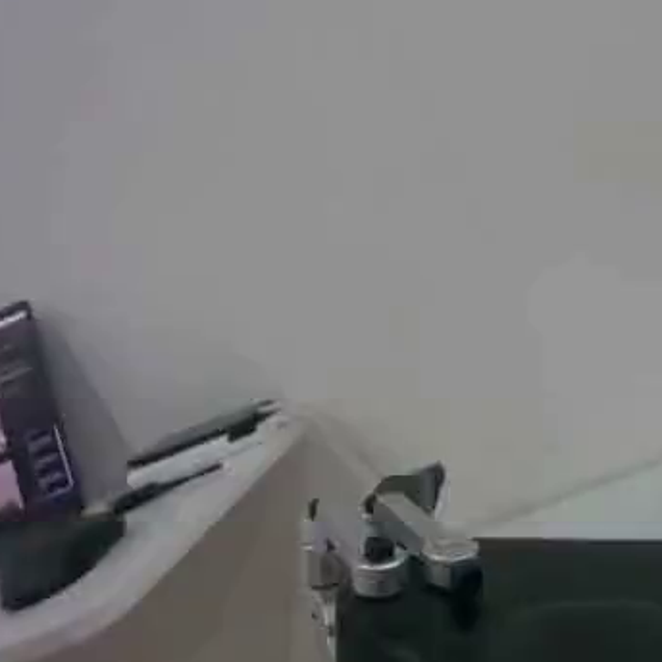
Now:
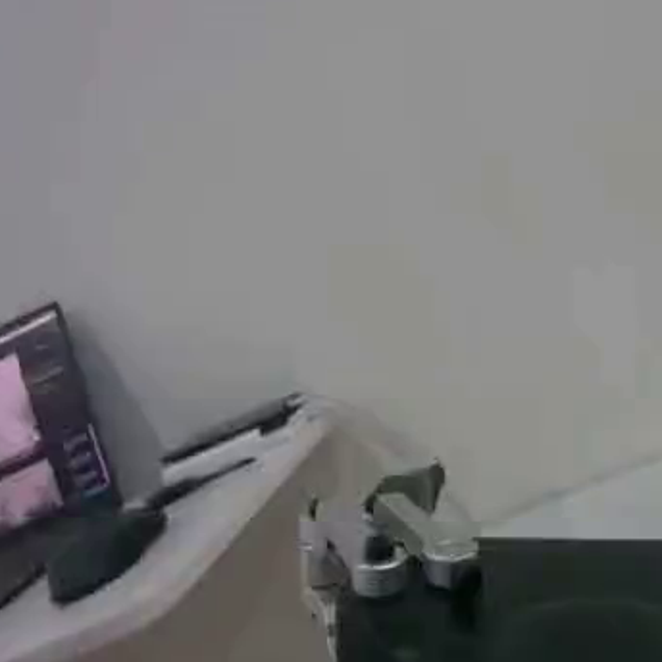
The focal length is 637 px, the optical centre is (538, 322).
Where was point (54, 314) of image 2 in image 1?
[24, 314]
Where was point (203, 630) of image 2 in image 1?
[165, 636]
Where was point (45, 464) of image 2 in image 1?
[8, 466]
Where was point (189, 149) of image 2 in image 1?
[167, 152]
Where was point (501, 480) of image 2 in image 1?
[471, 492]
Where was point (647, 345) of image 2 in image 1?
[619, 362]
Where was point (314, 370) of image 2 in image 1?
[286, 377]
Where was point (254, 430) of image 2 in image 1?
[223, 435]
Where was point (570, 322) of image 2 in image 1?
[544, 337]
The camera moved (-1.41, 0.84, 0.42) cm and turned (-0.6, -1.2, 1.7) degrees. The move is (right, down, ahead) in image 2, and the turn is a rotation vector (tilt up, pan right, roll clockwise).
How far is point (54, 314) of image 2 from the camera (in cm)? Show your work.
Same point in image 1: (24, 314)
Lens distortion: small
Corrected for the turn = (24, 314) rotated by (0.6, 1.2, -1.7) degrees = (46, 322)
Parallax in x = 46 − 54 = -8 px, too small to triangulate
Depth by eye ≈ 74.8 cm
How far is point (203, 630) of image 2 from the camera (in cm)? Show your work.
Same point in image 1: (165, 636)
Lens distortion: small
Corrected for the turn = (165, 636) rotated by (0.6, 1.2, -1.7) degrees = (194, 635)
Parallax in x = 194 − 203 = -9 px, too small to triangulate
Depth by eye ≈ 83.7 cm
